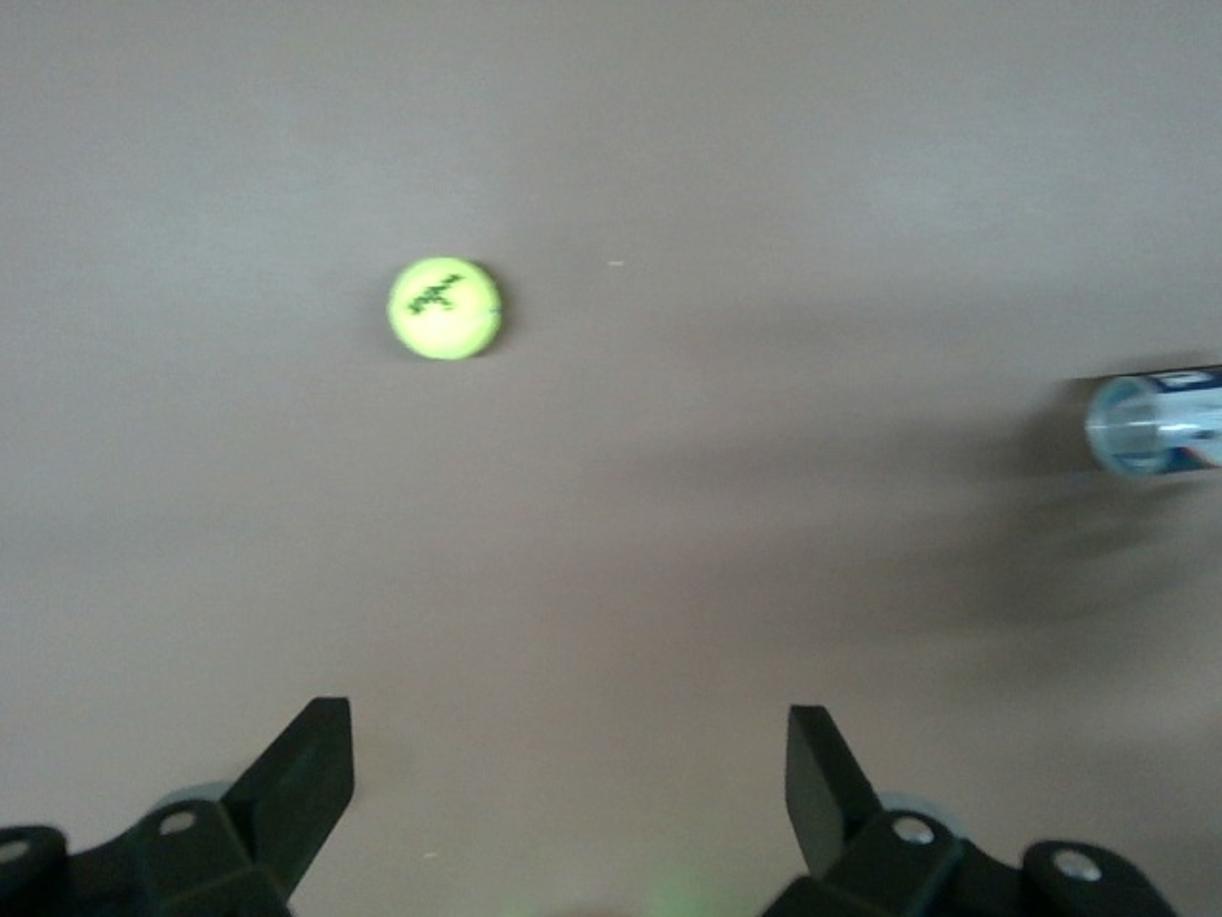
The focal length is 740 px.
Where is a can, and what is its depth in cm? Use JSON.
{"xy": [1152, 421], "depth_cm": 52.7}
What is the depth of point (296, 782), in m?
0.13
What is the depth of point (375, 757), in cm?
62.7
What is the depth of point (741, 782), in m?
0.65
